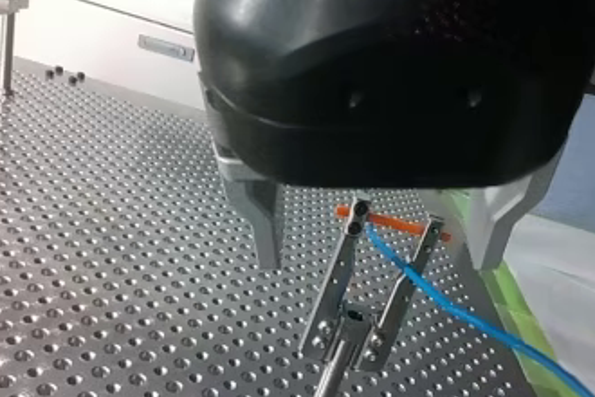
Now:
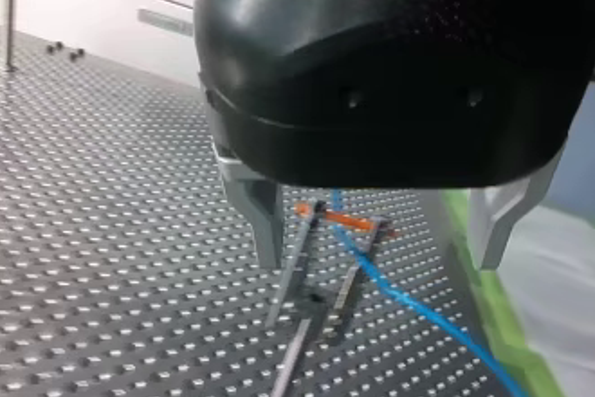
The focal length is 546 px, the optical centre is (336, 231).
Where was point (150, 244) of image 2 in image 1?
[155, 267]
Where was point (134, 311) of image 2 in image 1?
[139, 339]
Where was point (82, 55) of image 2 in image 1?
[82, 78]
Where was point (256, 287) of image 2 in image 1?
[270, 310]
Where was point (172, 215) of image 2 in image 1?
[178, 237]
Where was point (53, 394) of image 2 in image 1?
out of view
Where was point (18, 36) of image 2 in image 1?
[18, 62]
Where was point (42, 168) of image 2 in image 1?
[40, 191]
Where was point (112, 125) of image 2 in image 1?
[114, 147]
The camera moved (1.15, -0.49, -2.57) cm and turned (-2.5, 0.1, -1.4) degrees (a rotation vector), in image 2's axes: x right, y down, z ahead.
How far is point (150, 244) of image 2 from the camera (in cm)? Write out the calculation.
In image 1: (155, 267)
Lens distortion: small
With the camera's turn undone = (155, 267) rotated by (2.5, -0.1, 1.4) degrees = (154, 239)
Parallax in y = 239 − 244 = -5 px, too small to triangulate
Depth ≈ 43.5 cm
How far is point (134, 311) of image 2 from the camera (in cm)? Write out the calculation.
In image 1: (139, 339)
Lens distortion: small
With the camera's turn undone = (139, 339) rotated by (2.5, -0.1, 1.4) degrees = (137, 310)
Parallax in x = 137 − 134 = 3 px, too small to triangulate
Depth ≈ 36.5 cm
